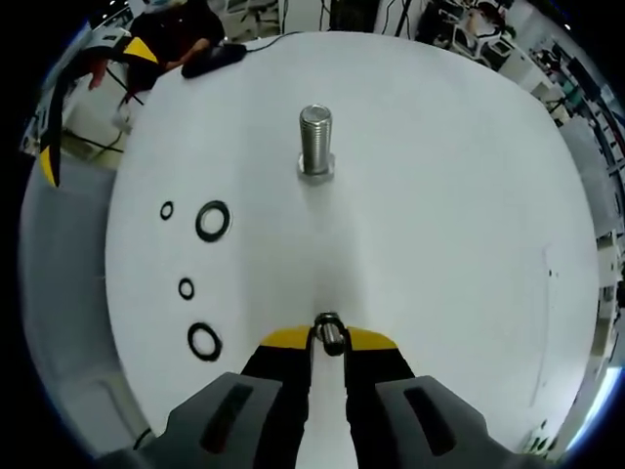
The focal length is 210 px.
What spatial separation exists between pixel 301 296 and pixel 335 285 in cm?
2.6

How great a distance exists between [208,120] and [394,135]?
0.656ft

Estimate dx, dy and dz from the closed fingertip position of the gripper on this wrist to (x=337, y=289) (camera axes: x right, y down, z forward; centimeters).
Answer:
(0.9, -2.5, 2.3)

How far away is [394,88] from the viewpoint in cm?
19.5

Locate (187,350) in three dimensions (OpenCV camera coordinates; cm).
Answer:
(-11.5, 9.7, 13.4)

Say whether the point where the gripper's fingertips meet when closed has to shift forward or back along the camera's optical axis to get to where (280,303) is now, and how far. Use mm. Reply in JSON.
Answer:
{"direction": "forward", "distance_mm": 20}

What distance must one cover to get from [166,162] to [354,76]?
0.24m

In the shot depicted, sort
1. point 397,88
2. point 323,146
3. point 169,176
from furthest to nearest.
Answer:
point 397,88
point 169,176
point 323,146

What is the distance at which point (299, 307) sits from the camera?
0.14 metres

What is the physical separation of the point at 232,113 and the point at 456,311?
294 mm

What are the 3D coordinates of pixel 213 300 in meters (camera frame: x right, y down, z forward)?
(-0.084, 0.049, 0.144)

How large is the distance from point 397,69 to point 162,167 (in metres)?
0.33

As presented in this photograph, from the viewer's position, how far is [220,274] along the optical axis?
14.9 cm

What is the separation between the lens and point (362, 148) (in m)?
0.17

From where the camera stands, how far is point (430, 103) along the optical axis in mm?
193

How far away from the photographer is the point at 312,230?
0.515 ft

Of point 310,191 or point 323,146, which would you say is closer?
point 323,146

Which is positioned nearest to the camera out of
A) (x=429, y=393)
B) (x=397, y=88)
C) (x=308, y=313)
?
(x=429, y=393)

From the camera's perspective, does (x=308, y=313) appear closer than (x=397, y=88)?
Yes

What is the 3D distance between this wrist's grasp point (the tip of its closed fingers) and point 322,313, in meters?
0.02

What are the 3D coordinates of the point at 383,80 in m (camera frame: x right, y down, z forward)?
(0.081, -0.201, 0.198)

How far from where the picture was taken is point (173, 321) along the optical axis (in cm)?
13.9

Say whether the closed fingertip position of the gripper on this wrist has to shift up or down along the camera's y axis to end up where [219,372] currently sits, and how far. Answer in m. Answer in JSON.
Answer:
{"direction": "down", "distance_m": 0.050}

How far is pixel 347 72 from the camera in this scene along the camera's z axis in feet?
0.65

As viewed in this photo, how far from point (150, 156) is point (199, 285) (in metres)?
0.17

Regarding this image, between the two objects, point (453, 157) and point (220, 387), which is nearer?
point (220, 387)

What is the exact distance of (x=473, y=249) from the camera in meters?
0.16
